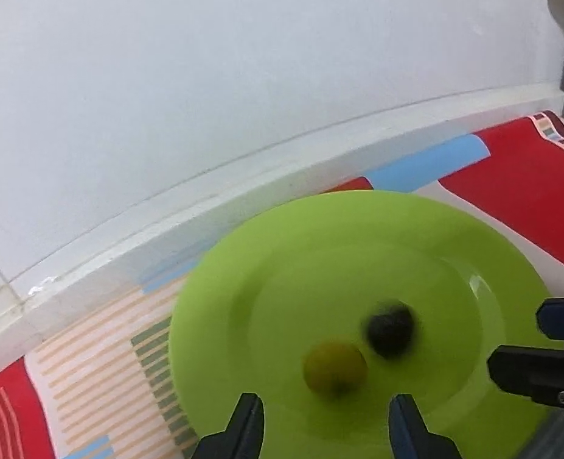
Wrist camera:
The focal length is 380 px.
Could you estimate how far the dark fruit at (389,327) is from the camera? 17.8 cm
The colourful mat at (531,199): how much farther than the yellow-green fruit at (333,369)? 12.5 cm
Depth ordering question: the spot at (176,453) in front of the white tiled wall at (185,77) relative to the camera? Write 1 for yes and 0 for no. 1
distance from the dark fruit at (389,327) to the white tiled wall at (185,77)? 18.8 cm
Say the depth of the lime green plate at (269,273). 23.6 cm
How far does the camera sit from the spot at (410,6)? 26.5 cm
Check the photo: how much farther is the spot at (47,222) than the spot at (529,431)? 8.6 cm
